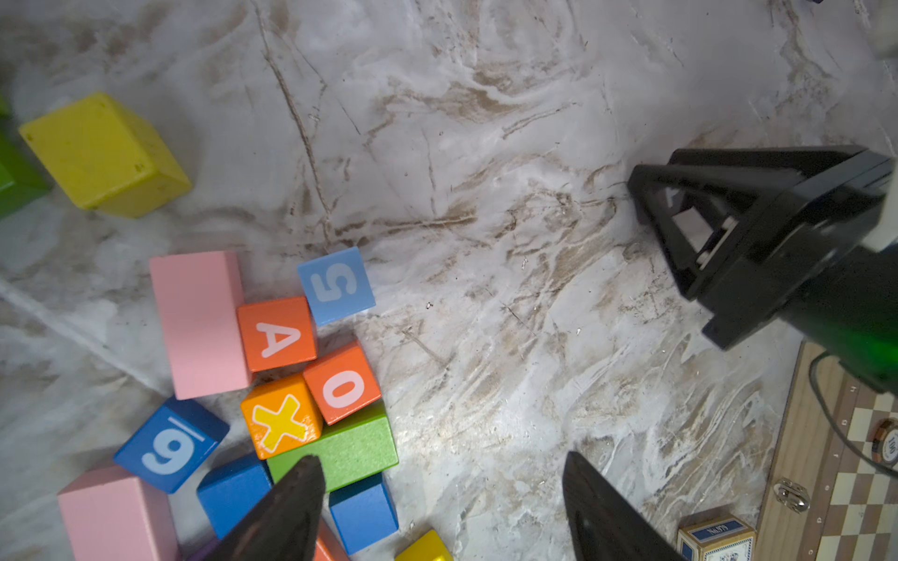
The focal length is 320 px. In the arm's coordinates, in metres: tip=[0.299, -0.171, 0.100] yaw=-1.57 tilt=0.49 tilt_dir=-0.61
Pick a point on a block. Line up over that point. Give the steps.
Block: pixel (276, 335)
Where the gripper would land: (398, 374)
Error right in the image ≈ -0.059 m
Error up in the image ≈ 0.028 m
Image right, in the arm's axes = (cos(yaw), sin(yaw)) = (cos(-1.57), sin(-1.57)) = (0.001, -1.000)
Image up, in the arm's axes = (-sin(yaw), cos(yaw)) = (1.000, 0.001)
Move = error right × image right + error up × image up = -0.059 × (0.001, -1.000) + 0.028 × (1.000, 0.001) = (0.028, 0.059) m
Goal = tip + move = (0.299, -0.171) + (0.028, 0.059) = (0.327, -0.112) m
Length of the move = √(0.028² + 0.059²) = 0.065 m
Lined up already (within 0.02 m)? 0.065 ≥ 0.02, so no
